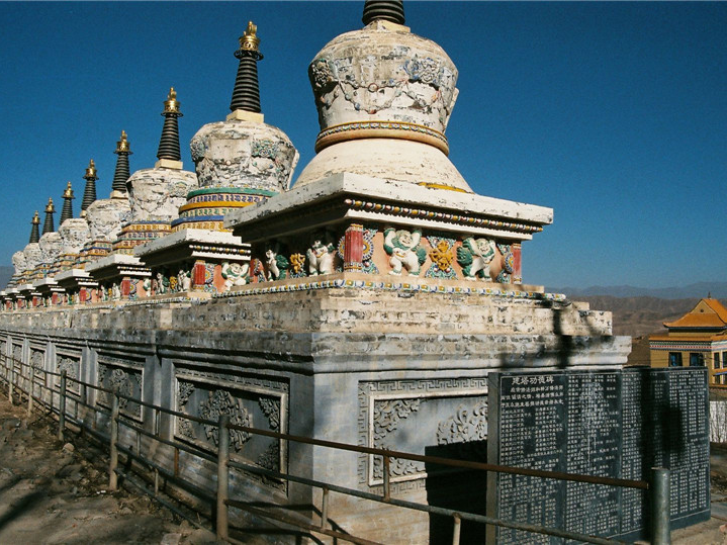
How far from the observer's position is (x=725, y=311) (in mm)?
29707

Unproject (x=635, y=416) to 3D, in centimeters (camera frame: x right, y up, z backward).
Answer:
(247, -131, -579)

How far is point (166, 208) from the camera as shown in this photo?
1786 centimetres

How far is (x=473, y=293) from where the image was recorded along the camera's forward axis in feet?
24.8

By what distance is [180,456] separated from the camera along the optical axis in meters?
7.96

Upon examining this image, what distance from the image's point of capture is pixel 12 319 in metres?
25.2

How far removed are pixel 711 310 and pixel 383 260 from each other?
88.7ft

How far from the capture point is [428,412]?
20.2 feet

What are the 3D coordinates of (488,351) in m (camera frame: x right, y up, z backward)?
(1.26, -0.79, -6.42)

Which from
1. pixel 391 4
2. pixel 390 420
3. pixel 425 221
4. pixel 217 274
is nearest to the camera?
pixel 390 420

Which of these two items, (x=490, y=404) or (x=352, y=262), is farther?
(x=352, y=262)

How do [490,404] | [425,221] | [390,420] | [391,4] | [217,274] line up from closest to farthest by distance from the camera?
[490,404] < [390,420] < [425,221] < [391,4] < [217,274]

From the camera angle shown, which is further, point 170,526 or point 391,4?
point 391,4

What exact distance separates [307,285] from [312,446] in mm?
2153

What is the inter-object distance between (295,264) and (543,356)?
3.09 meters

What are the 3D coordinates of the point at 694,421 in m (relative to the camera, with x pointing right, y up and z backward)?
(3.26, -1.47, -6.27)

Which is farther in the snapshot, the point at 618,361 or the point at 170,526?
the point at 618,361

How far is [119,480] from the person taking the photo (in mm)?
8296

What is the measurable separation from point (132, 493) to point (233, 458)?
182 cm

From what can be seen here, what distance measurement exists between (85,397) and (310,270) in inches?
291

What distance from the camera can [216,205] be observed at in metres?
12.6

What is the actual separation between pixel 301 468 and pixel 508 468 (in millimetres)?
2140

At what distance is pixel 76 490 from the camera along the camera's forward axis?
7.82 meters
